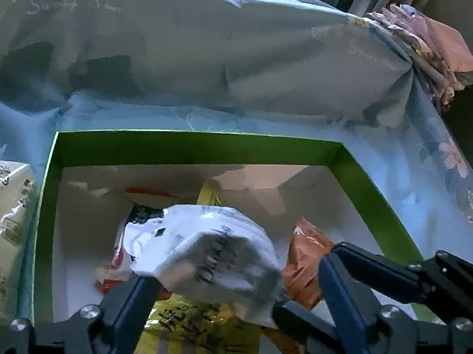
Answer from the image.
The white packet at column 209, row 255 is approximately 65 mm in width.
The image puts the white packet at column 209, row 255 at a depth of 114 mm.
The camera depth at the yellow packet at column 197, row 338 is 127 mm.
